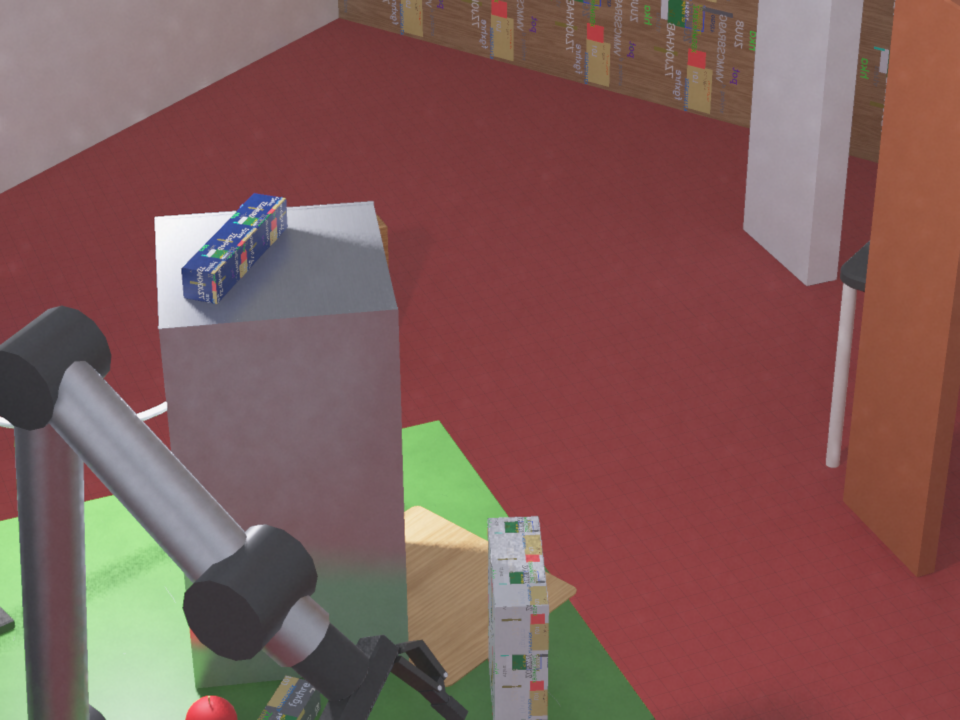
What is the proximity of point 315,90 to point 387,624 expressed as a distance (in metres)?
3.648

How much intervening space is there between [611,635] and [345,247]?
1655 mm

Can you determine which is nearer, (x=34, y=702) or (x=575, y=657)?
(x=34, y=702)

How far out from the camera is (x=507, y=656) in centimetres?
231.6

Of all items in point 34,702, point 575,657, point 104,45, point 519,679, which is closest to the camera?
point 34,702

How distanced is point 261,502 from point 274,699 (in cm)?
23.8

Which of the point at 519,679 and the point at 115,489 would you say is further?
the point at 519,679

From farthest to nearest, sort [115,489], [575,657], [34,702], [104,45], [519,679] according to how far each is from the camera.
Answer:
[104,45] → [575,657] → [519,679] → [34,702] → [115,489]

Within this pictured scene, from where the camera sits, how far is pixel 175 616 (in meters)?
2.602

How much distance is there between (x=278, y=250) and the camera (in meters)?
2.367

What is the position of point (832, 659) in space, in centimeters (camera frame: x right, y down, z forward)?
(64.3, 54.7, 378.3)

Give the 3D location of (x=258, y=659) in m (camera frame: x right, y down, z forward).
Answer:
(-0.264, 0.357, 2.473)

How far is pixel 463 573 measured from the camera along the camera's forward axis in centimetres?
267.0

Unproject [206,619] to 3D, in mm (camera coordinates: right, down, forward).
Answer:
(-241, 229, 1830)

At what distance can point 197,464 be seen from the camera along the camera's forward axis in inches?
91.19

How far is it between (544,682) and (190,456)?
47.2 cm

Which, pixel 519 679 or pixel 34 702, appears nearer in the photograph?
pixel 34 702

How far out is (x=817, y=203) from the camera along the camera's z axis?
190.43 inches

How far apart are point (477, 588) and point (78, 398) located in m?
0.858

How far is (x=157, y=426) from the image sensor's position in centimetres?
445.4

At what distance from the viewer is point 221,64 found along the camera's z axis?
235.97 inches

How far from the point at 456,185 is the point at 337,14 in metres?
1.205

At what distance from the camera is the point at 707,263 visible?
5054 mm
